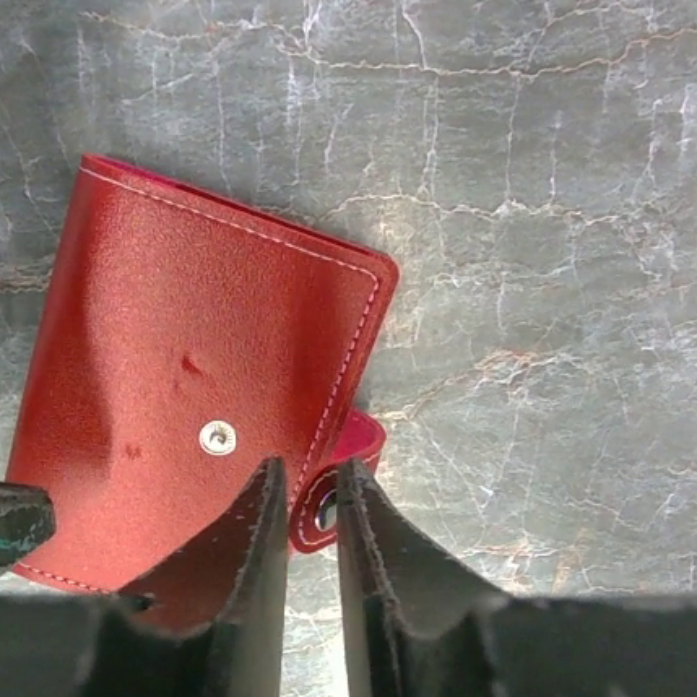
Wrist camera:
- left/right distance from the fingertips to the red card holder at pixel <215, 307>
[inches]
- 0.9 inches left
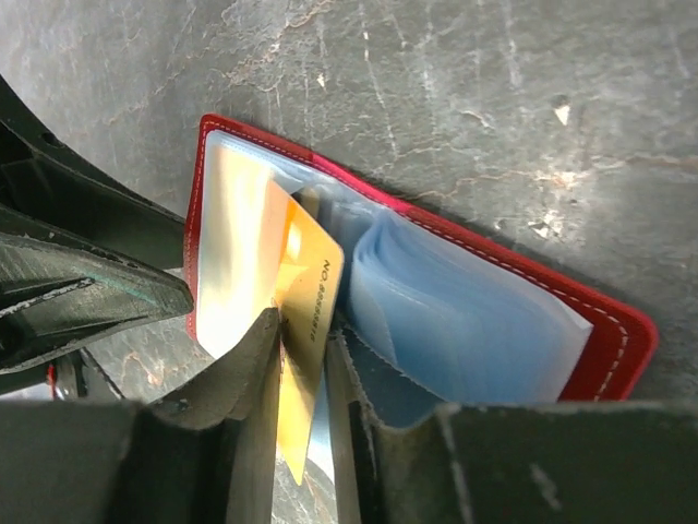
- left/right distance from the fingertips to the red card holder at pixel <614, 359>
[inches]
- 2.4 inches right
